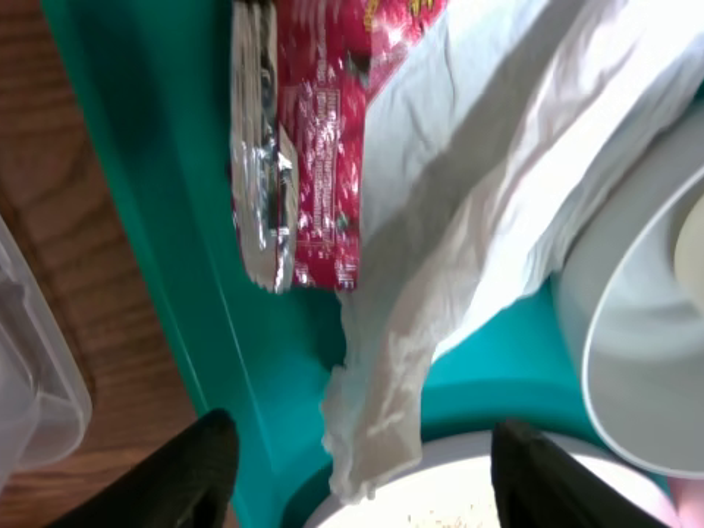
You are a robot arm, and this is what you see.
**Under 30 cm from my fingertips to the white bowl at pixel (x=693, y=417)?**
yes

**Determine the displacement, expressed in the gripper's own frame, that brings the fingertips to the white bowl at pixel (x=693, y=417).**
right by 11.2 cm; down by 4.5 cm; forward by 5.1 cm

